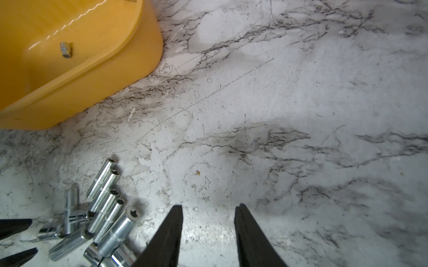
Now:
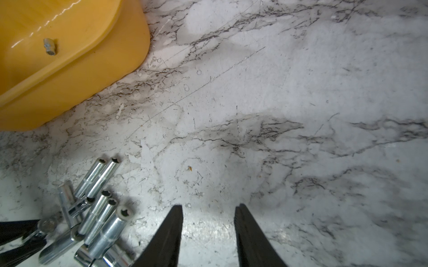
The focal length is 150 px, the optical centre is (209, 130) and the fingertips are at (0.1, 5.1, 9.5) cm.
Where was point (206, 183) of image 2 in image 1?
[214, 188]
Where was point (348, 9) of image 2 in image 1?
[355, 25]
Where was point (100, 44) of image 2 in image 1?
[119, 52]
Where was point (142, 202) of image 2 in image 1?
[151, 204]
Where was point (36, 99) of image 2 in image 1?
[53, 101]
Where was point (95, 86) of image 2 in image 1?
[108, 90]
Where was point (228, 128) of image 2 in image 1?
[236, 135]
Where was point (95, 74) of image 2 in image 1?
[110, 79]
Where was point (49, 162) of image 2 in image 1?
[60, 161]
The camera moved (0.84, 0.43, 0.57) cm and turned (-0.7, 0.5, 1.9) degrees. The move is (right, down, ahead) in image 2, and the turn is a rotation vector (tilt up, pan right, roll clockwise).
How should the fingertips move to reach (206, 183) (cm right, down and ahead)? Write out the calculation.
Same point in image 1: (214, 188)
Lens distortion: small
Corrected for the turn = (214, 188) rotated by (0.7, -0.5, -1.9) degrees = (215, 186)
Shift in x = 215 - 206 = 9 px, too small to triangulate
Estimated depth: about 15.5 cm
Right of the camera: about -0.2 cm
Down from the camera: about 5.2 cm
Offset = (right, down, depth) - fingertips = (-0.2, 5.2, 15.5) - (0.1, 5.1, 9.5) = (-0.3, 0.1, 6.0) cm
Would closing now pinch that exact spot? no
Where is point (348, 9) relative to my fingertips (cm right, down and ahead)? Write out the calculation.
Same point in image 1: (355, 25)
Lens distortion: small
Corrected for the turn = (355, 25) rotated by (0.7, -0.5, -1.9) degrees = (350, 18)
Shift in y = 18 - 9 = 9 px, too small to triangulate
Estimated depth: about 15.3 cm
Right of the camera: about 14.3 cm
Down from the camera: about -11.5 cm
Offset = (right, down, depth) - fingertips = (14.3, -11.5, 15.3) - (0.1, 5.1, 9.5) = (14.2, -16.6, 5.8) cm
Would closing now pinch that exact spot? no
